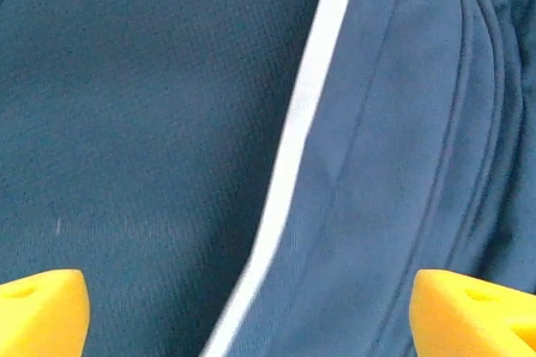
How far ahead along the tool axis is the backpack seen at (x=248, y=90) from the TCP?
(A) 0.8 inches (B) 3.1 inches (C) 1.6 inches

B

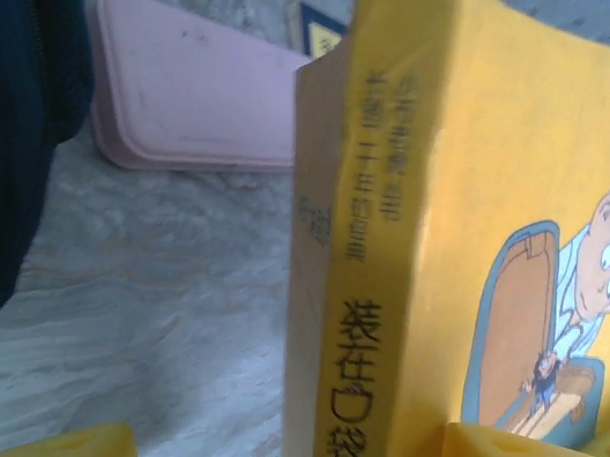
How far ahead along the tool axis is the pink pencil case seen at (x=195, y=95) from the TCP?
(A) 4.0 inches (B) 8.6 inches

B

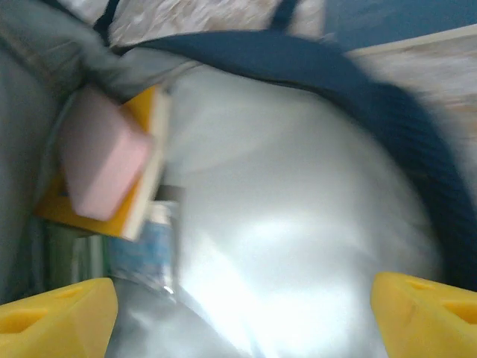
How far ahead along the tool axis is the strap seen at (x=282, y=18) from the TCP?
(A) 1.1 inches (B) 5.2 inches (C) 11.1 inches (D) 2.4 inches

C

